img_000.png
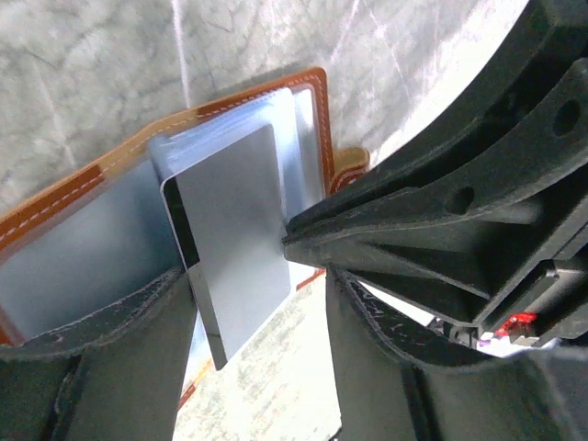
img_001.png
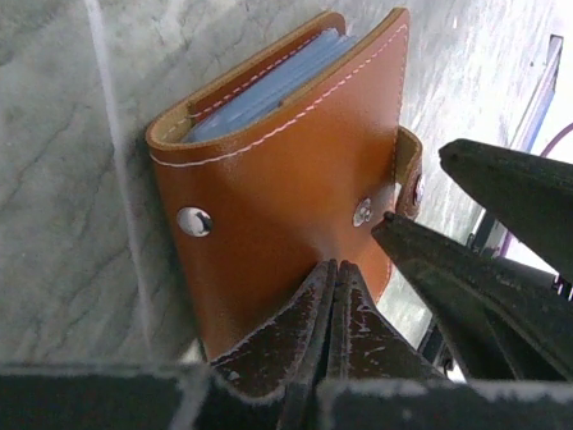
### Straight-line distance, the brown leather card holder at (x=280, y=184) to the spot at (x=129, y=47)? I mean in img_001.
3.8 cm

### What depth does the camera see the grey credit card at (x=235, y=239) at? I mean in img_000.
14.7 cm

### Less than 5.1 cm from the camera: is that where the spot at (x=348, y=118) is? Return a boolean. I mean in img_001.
False

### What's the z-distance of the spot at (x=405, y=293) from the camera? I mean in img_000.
15.7 cm

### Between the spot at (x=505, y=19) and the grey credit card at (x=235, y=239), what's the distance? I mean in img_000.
22.3 cm

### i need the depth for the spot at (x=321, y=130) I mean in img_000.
17.6 cm

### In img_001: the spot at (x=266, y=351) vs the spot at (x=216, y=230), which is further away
The spot at (x=216, y=230)

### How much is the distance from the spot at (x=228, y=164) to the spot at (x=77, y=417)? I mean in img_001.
6.9 cm

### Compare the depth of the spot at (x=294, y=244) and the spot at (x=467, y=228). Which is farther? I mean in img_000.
The spot at (x=294, y=244)

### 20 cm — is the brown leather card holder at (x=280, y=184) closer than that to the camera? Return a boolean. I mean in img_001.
True

